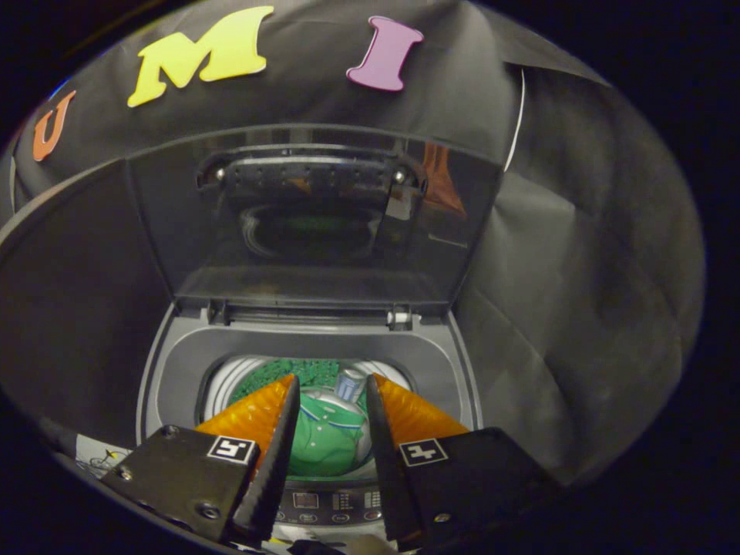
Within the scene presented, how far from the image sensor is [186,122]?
0.32 metres

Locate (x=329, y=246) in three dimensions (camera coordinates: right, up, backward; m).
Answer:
(-0.038, 0.034, -0.230)

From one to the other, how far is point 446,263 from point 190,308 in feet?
1.01

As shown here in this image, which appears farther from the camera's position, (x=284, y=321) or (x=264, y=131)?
(x=284, y=321)

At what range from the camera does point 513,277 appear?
1.726ft

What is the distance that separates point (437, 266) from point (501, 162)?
1.520ft

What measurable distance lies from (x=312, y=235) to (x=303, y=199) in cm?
4.1

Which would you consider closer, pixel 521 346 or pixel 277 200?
pixel 277 200

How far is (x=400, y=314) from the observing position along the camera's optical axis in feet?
0.93

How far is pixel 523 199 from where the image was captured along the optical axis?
0.48 m

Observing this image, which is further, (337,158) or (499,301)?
(499,301)

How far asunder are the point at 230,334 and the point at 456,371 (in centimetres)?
25.9

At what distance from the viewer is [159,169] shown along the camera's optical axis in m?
0.14

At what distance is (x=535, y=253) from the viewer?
0.47 m

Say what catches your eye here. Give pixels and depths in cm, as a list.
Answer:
- drum [227, 385]: 24.6 cm

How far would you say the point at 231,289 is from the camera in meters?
0.24

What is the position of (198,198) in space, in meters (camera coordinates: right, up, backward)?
(-0.155, 0.085, -0.177)

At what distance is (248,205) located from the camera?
0.626ft
